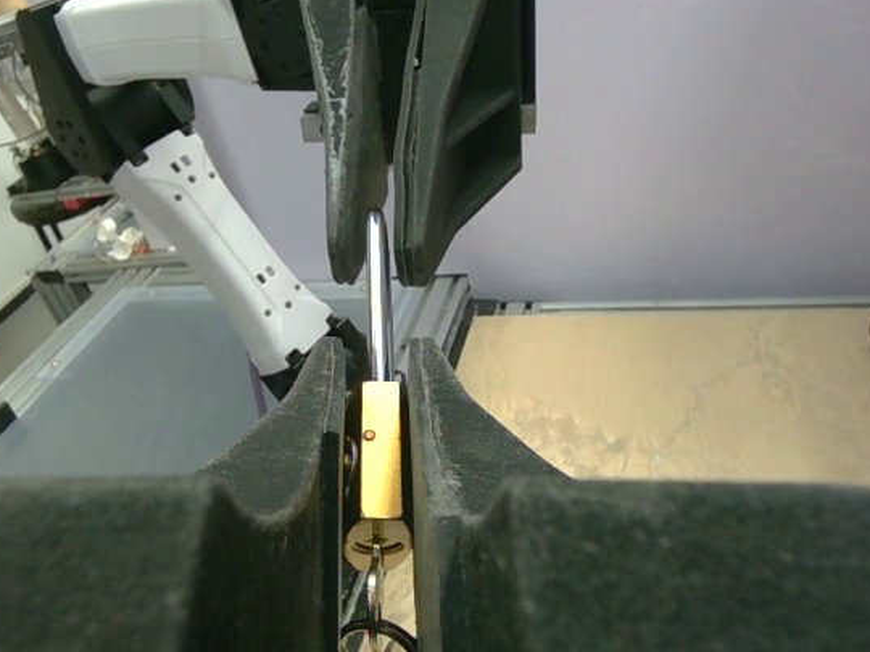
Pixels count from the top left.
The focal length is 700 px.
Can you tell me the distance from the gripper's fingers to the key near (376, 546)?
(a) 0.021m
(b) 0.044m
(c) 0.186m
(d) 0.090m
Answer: b
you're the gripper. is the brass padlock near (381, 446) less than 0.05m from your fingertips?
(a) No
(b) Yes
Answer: b
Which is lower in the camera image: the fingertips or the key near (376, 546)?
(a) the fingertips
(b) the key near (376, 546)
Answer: b
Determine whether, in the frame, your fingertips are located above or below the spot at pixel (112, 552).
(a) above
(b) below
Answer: a
